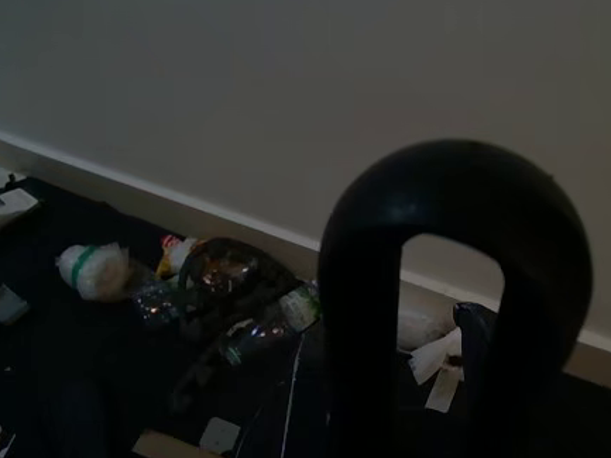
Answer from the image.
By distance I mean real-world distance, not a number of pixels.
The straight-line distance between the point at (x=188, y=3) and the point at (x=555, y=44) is 342 millimetres.
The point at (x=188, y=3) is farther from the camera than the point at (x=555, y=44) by 145 millimetres.
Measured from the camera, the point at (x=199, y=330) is 711 millimetres away.
